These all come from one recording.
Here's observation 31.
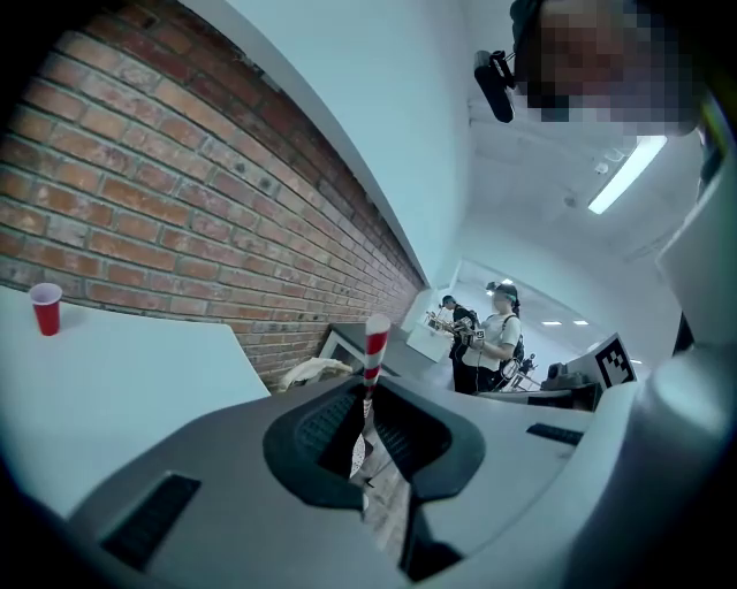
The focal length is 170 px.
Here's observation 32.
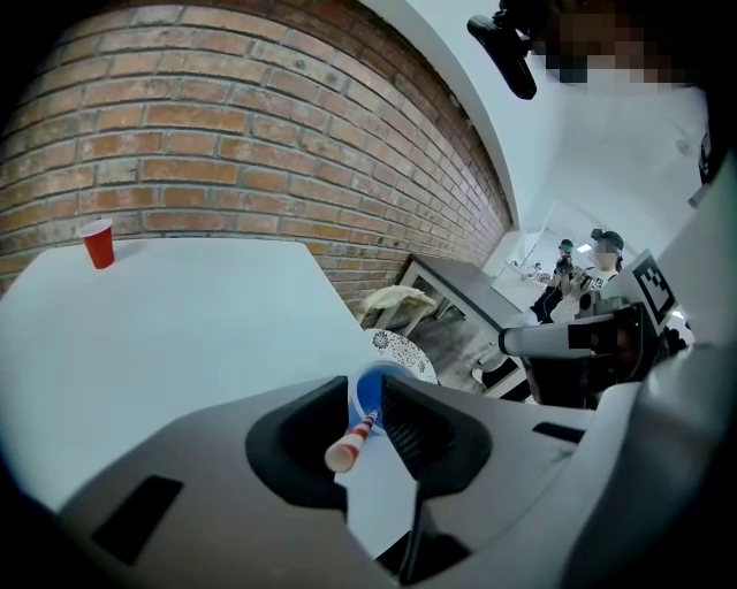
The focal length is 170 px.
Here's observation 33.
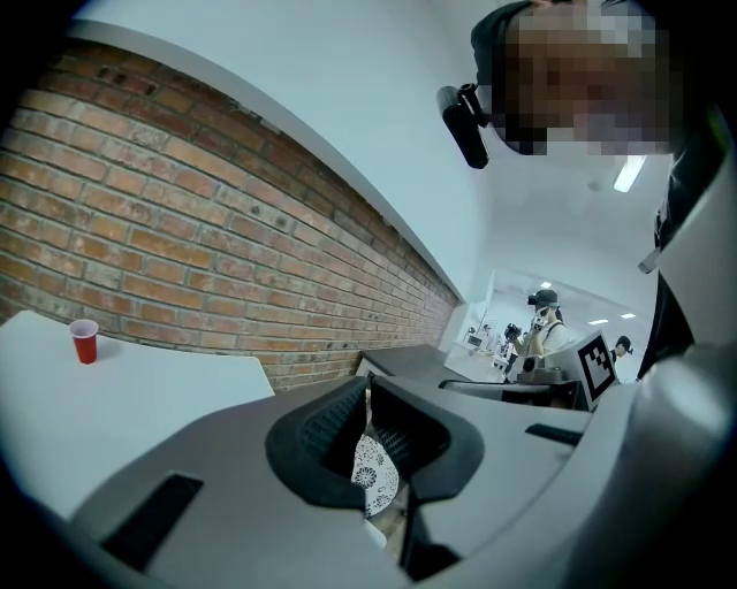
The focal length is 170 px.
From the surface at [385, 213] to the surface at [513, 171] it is 234 cm.
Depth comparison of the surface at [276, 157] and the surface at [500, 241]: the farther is the surface at [500, 241].
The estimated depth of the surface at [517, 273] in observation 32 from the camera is 101 cm.
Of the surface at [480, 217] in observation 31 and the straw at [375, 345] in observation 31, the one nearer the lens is the straw at [375, 345] in observation 31.
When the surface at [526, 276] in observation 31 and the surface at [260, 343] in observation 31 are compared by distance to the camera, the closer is the surface at [260, 343] in observation 31.
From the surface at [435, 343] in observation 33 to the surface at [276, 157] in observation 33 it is 254 cm.
